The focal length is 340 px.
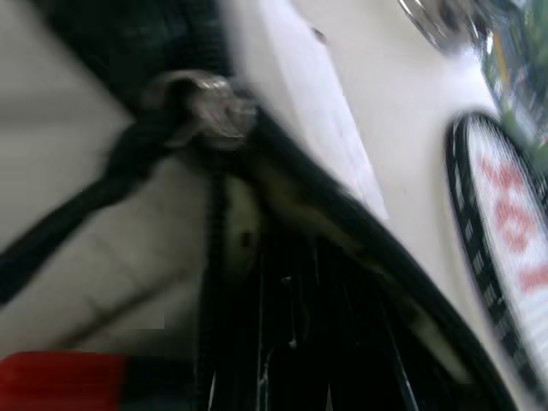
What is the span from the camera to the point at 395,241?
0.229ft

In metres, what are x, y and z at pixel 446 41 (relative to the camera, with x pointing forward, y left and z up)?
(0.339, -0.180, 0.167)

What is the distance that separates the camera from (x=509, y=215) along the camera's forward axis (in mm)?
309

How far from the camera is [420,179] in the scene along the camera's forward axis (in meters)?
0.258

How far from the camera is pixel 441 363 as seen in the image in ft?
0.211

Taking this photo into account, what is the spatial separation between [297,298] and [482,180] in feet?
0.971

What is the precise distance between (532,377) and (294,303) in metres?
0.256

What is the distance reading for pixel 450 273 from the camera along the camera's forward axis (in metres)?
0.243

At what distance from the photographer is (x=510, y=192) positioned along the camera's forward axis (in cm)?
32.4

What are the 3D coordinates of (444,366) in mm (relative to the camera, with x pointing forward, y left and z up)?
(64, -34, -31)

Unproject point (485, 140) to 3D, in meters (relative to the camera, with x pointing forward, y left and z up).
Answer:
(0.324, -0.210, 0.063)

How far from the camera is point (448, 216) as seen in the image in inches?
10.29

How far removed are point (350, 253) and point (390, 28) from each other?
306 mm

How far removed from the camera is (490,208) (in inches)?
11.30

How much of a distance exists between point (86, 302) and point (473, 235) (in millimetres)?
243

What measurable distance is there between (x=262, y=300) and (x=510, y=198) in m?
0.346

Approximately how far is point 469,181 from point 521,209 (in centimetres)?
12.6

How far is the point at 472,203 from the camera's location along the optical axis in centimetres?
24.6
